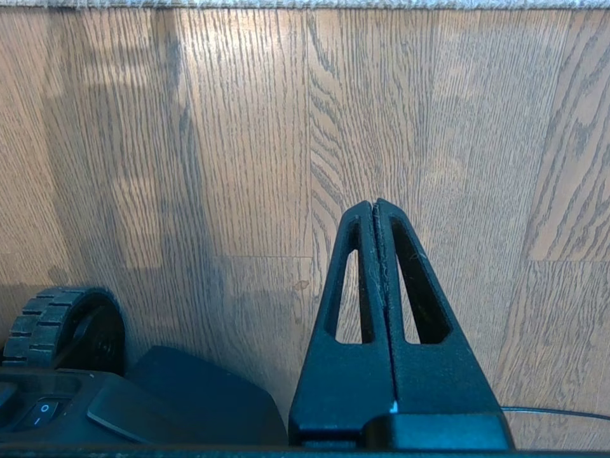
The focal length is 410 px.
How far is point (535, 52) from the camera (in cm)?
39.5
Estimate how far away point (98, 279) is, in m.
0.521
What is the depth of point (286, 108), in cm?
42.8
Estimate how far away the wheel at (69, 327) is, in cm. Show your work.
Real size ≈ 12.6 cm
Edges: (13, 324), (123, 331)
Size in pixels = √((123 − 13)² + (331 − 324)²) = 110 px
Depth = focal length × real size / size in pixels = 410 × 12.6 / 110 = 47.0 cm
